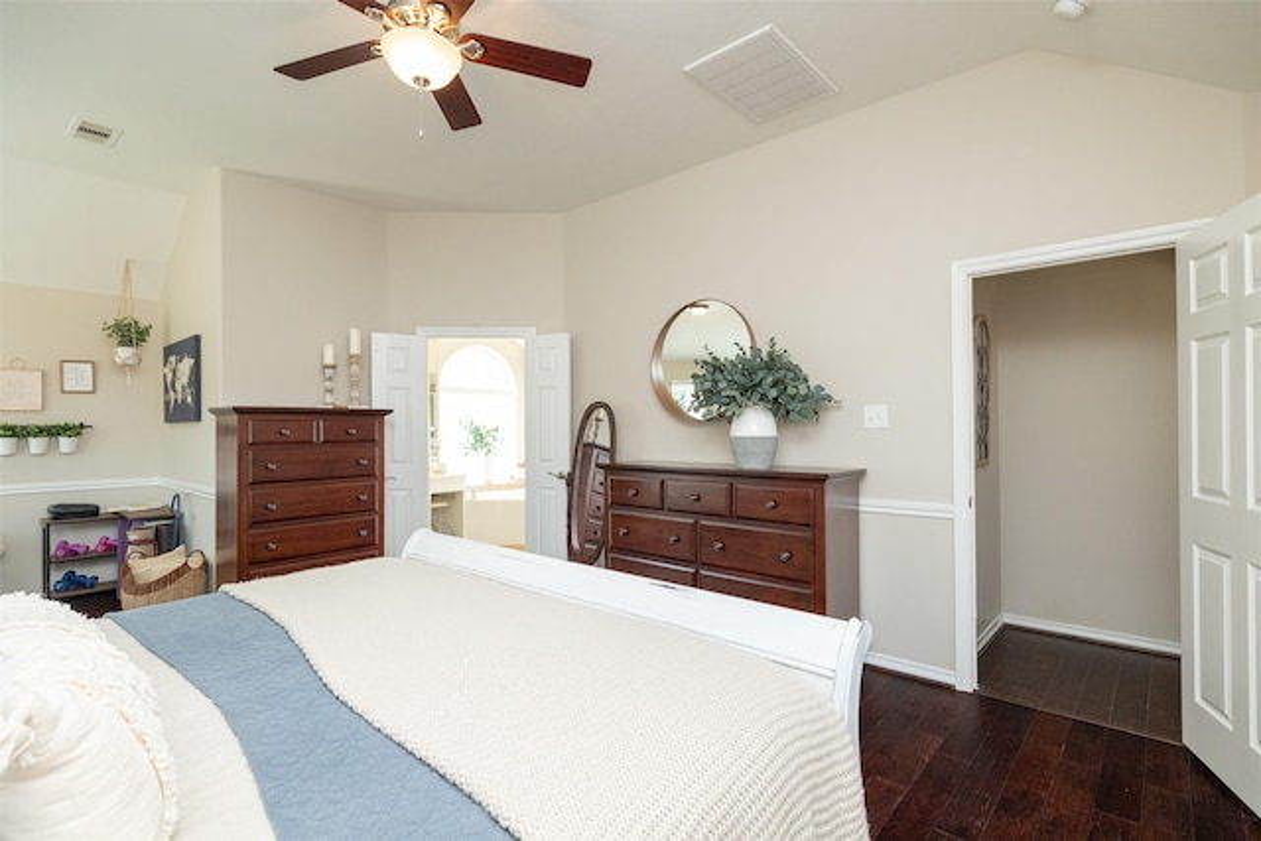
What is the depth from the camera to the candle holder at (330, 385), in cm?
420.3
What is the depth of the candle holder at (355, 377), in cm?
418.8
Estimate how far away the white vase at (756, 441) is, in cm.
313.9
